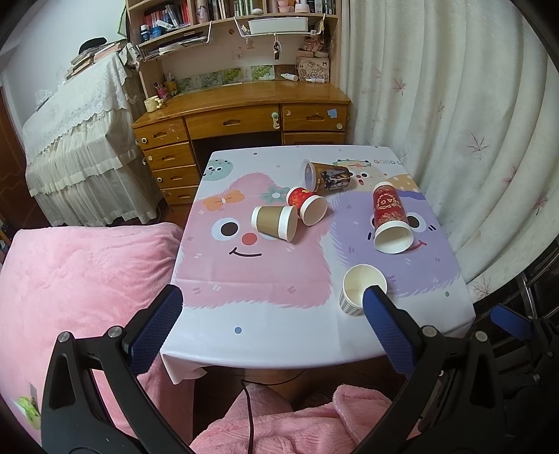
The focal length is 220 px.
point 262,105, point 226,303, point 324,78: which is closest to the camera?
point 226,303

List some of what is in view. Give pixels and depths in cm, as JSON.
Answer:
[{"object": "desk", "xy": [244, 94], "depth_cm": 117.7}]

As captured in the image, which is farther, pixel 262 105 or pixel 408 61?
pixel 262 105

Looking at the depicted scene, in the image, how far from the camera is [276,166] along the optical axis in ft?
2.43

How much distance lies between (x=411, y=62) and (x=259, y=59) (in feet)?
4.08

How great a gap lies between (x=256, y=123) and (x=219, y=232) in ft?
2.73

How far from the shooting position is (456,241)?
0.44m

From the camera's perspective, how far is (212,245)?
1.763ft

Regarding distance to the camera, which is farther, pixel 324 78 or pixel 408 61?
pixel 324 78

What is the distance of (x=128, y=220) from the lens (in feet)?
5.21

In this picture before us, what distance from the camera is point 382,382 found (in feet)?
2.57

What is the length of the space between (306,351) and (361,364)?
833 millimetres

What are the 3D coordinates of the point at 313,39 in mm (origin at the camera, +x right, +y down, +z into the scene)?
(284, -1323, 1124)

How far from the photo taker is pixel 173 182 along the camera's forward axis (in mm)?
1447

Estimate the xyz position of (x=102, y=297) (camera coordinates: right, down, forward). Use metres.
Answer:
(-0.583, 0.259, 0.520)

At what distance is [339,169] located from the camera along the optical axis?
589 millimetres

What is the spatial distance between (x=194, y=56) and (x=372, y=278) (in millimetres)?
1867

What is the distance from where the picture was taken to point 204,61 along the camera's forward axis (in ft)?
4.25
